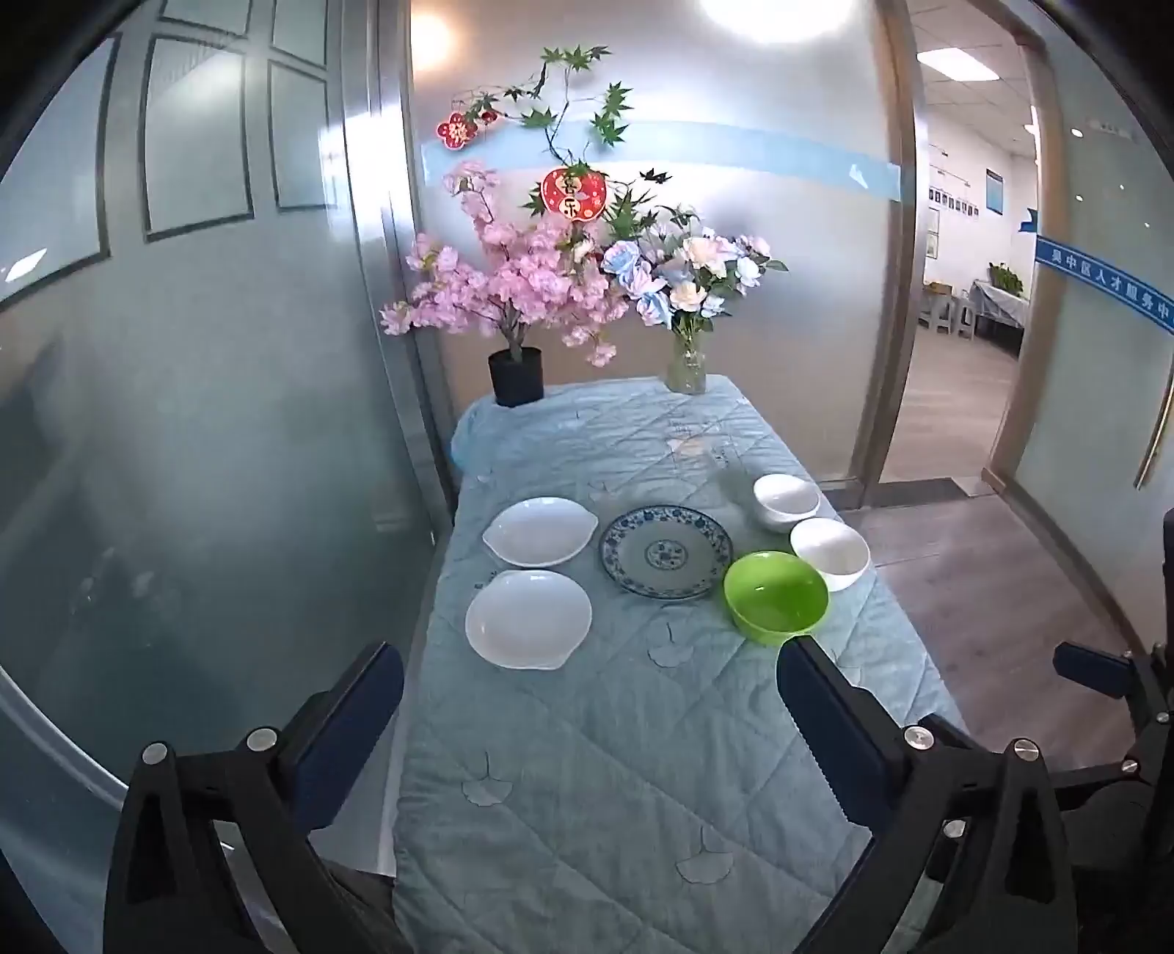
1. Robot gripper fingers open to 100 mm: is the blue-patterned plate at (662, 551) narrow enough to fit between them? Return a boolean.
false
2. hey, in this photo is the green bowl at (776, 594) on the left or right side of the round white ceramic plate at (532, 617)?
right
3. At a 350 mm opening, is the round white ceramic plate at (532, 617) narrow enough for the gripper fingers? Return a boolean.
true
